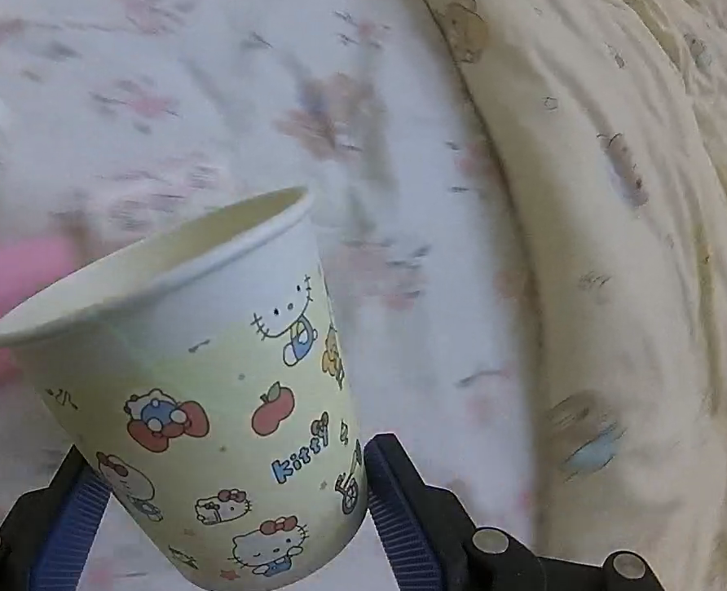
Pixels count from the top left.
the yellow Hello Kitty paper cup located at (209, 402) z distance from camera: 7.2 centimeters
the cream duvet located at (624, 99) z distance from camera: 33.4 centimeters
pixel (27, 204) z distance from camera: 22.5 centimeters
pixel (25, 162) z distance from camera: 23.0 centimeters
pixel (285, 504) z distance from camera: 8.4 centimeters
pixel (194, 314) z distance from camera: 6.8 centimeters
